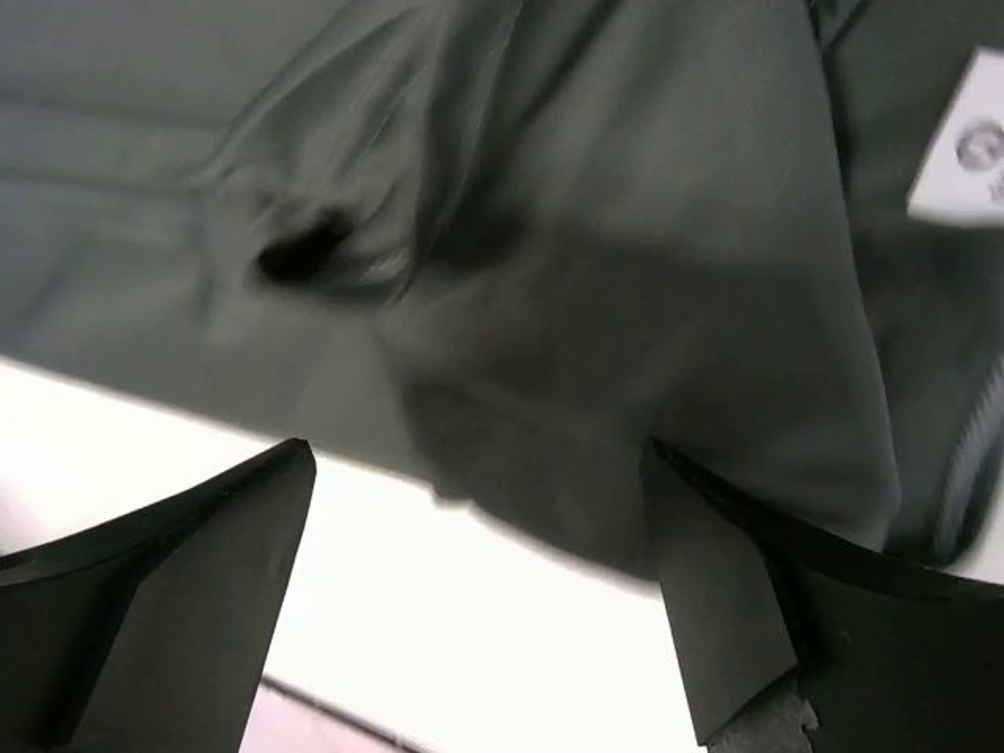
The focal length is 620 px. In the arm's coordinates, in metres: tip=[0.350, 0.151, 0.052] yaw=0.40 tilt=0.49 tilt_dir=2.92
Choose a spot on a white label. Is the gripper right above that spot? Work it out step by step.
White label: at (960, 157)
Where the gripper would land: (519, 395)
Gap right in the picture ≈ 0.080 m
Gap up in the picture ≈ 0.071 m
Picture right, in the arm's axes = (cos(yaw), sin(yaw)) = (cos(0.40), sin(0.40)) = (0.921, 0.389)
Picture up, in the arm's axes = (-sin(yaw), cos(yaw)) = (-0.389, 0.921)
Move = gap right × picture right + gap up × picture up = 0.080 × (0.921, 0.389) + 0.071 × (-0.389, 0.921) = (0.046, 0.097) m
New position = tip + move = (0.350, 0.151) + (0.046, 0.097) = (0.396, 0.248) m
Length of the move = √(0.046² + 0.097²) = 0.107 m
Lined up (within 0.02 m)? 0.107 ≥ 0.02, so no
